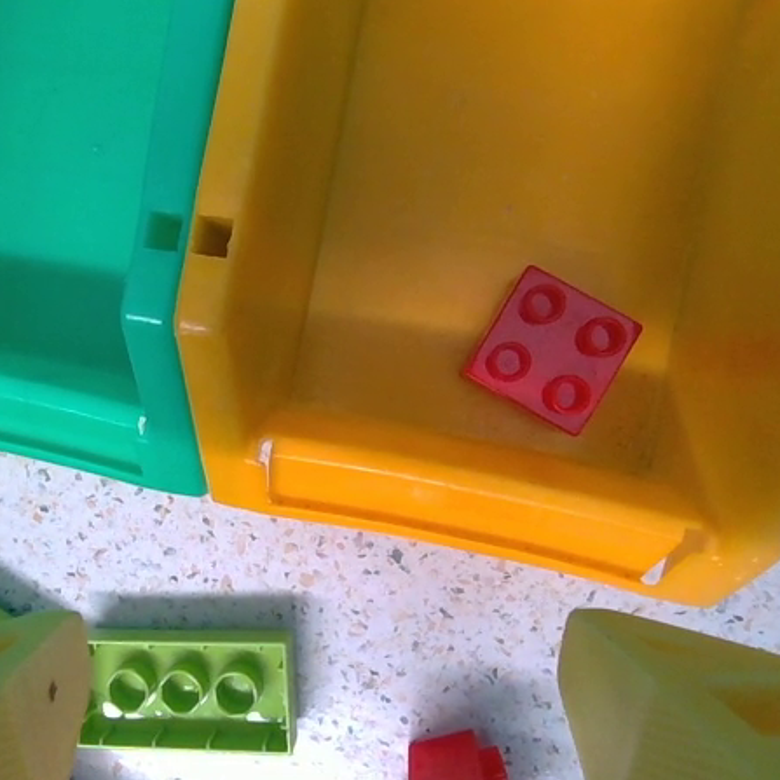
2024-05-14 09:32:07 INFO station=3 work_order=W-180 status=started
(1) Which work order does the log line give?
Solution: The log line gives work order W-180.
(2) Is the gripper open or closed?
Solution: It is open.
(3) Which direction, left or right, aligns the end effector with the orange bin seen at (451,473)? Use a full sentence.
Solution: To line up with the orange bin seen at (451,473), the gripper must shift right.
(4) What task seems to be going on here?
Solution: Toy bricks seem to be being sorted into bins.
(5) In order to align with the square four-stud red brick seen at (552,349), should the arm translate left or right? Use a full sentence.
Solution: Relative to the end effector, the square four-stud red brick seen at (552,349) falls on the right.
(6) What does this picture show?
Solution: A gripper's view of a speckled surface with a green bin and an orange bin side by side, a red four-stud brick inside the orange bin, and a lime green brick and a red brick on the surface outside.
